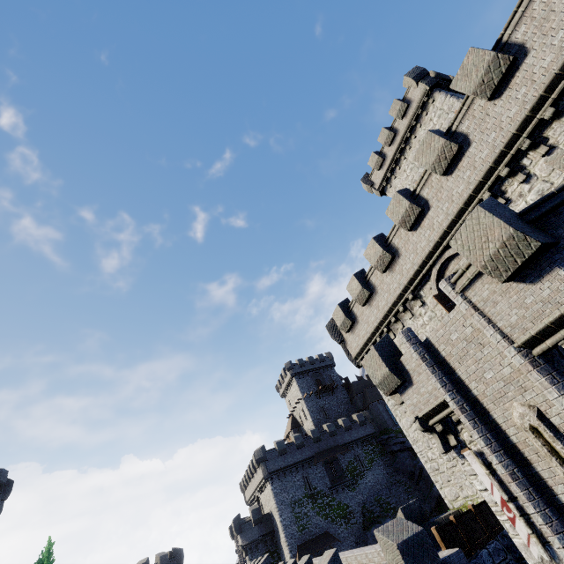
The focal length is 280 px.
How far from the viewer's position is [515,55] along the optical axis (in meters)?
10.0

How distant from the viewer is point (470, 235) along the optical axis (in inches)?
316

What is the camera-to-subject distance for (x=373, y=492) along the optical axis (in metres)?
41.8

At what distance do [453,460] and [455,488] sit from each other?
1.48 meters

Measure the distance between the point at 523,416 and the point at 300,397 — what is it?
52.7 meters

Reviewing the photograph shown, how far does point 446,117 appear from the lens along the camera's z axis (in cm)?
2394

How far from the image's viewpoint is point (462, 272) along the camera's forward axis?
898 centimetres

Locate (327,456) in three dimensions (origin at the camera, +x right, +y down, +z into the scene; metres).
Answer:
(6.94, 26.60, 43.09)

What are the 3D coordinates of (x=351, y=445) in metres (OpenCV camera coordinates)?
(11.24, 26.56, 45.81)

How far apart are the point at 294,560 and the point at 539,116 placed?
23.5 metres

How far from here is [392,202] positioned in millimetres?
15172

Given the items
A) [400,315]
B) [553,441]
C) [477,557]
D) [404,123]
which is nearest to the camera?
[553,441]

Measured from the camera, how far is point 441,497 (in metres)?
40.5

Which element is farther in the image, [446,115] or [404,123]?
[404,123]

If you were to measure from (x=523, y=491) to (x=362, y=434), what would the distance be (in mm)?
44451

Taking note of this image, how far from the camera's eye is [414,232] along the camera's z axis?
14680mm

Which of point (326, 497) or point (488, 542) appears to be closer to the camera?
point (488, 542)

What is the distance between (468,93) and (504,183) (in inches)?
151

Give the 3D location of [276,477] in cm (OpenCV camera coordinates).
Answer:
(-82, 2808, 4056)

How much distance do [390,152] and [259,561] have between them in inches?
1525

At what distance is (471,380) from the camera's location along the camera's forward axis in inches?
373

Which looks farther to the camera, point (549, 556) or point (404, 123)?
point (404, 123)

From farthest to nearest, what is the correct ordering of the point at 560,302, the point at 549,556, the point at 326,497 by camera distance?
the point at 326,497
the point at 549,556
the point at 560,302
